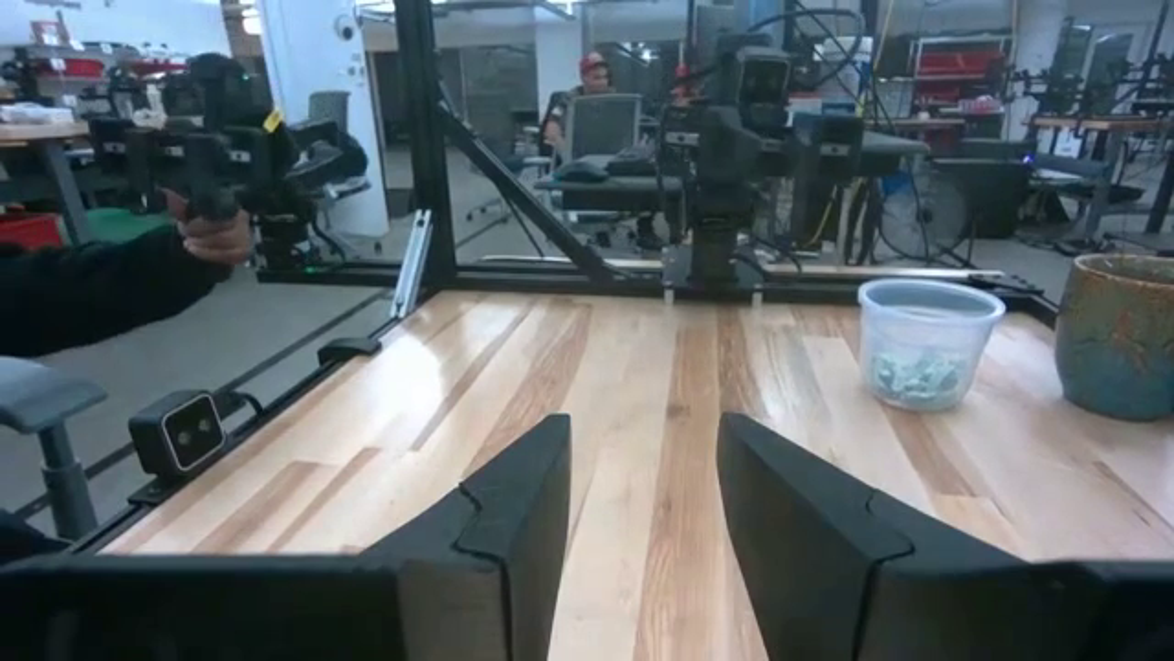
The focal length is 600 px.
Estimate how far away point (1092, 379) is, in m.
0.468
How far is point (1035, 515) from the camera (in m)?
0.368
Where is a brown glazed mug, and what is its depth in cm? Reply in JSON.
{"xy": [1114, 324], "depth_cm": 44.0}
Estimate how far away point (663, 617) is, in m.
0.300
